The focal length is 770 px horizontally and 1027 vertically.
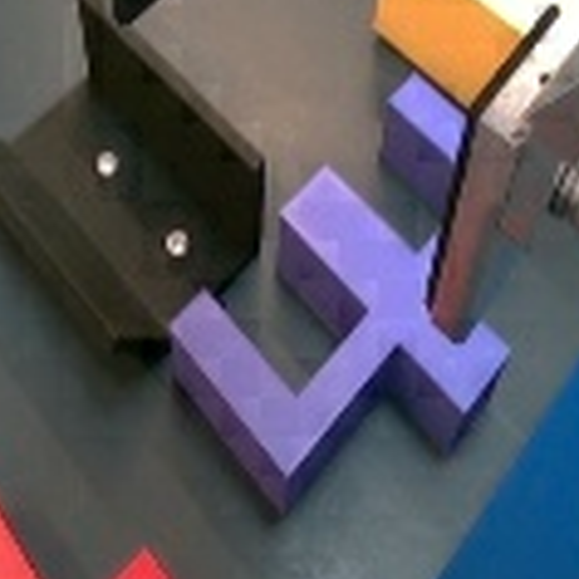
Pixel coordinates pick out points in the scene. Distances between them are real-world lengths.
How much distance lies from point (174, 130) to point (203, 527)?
0.136 meters

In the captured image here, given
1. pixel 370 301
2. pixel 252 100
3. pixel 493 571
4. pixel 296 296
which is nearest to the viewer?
pixel 493 571

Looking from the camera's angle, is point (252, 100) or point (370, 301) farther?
point (252, 100)

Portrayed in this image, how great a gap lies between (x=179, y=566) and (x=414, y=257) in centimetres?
13.4

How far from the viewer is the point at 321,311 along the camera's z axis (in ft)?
1.123

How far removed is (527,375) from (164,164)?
18.2cm

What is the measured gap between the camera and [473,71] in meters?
0.385

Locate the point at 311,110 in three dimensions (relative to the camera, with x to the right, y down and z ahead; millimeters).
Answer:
(11, -70, 398)

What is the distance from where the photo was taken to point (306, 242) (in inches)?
12.84

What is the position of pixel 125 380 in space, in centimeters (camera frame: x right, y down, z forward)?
(-7.1, 2.9, 32.7)

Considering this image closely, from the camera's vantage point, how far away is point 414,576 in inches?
11.72

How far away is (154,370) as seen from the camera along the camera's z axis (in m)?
0.330

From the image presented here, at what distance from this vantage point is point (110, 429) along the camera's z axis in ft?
1.040

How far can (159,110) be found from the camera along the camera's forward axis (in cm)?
35.1

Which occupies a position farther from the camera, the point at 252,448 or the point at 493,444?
the point at 493,444

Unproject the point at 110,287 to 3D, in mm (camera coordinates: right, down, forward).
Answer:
(-77, -1, 326)

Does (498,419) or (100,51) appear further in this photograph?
(100,51)

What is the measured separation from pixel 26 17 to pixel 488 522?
0.315m

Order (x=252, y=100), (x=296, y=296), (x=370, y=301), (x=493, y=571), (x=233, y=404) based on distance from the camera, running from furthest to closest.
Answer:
1. (x=252, y=100)
2. (x=296, y=296)
3. (x=370, y=301)
4. (x=233, y=404)
5. (x=493, y=571)

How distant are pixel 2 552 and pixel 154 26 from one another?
240 mm

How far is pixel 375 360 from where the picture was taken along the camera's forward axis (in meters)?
0.302

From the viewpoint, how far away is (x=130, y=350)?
307 mm

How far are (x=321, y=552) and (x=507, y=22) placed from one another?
0.199m
